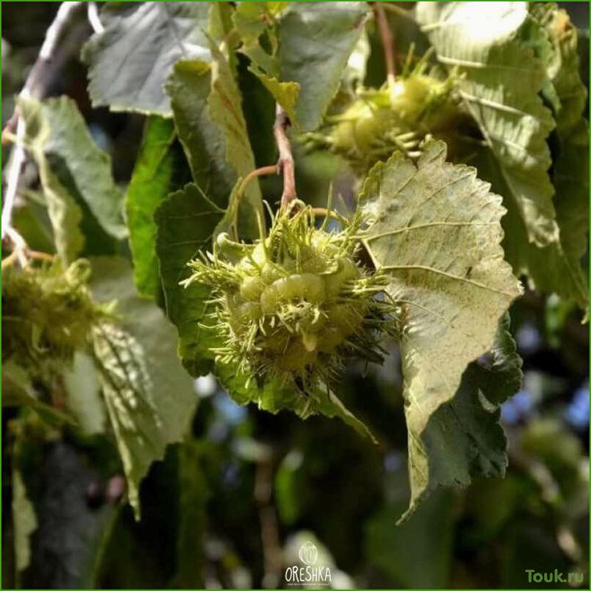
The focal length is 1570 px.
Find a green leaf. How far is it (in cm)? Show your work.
Pixel: (436, 279)
Edge pixels: (433, 142), (436, 483)
Size in pixels = √((436 - 433)² + (483 - 142)²) = 341 px
Physical size ≈ 9.9 cm
Distance from the camera = focal length × physical size / size in pixels = 1570 × 9.9 / 341 = 45.6 cm
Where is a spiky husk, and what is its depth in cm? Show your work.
Pixel: (294, 302)
Edge pixels: (189, 278), (392, 323)
Size in pixels = √((392 - 189)² + (323 - 278)²) = 208 px
Physical size ≈ 6.1 cm
Distance from the camera = focal length × physical size / size in pixels = 1570 × 6.1 / 208 = 46.0 cm
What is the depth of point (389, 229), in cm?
47.4
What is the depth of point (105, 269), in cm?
65.2
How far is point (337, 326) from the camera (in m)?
0.455
